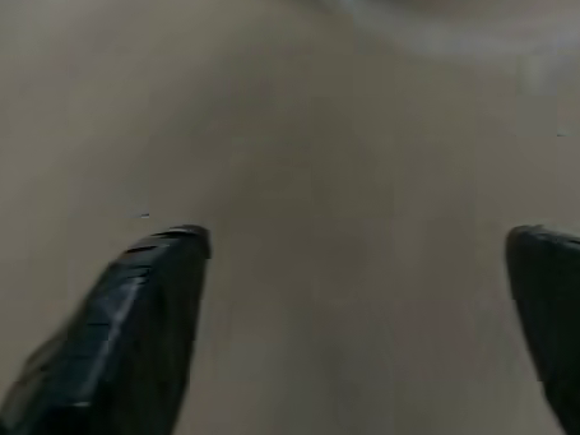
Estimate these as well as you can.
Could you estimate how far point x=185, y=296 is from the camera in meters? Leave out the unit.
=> 0.084
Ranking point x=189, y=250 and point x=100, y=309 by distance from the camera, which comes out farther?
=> point x=189, y=250
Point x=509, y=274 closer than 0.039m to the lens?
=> No.
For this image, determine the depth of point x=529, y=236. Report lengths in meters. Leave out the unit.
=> 0.092
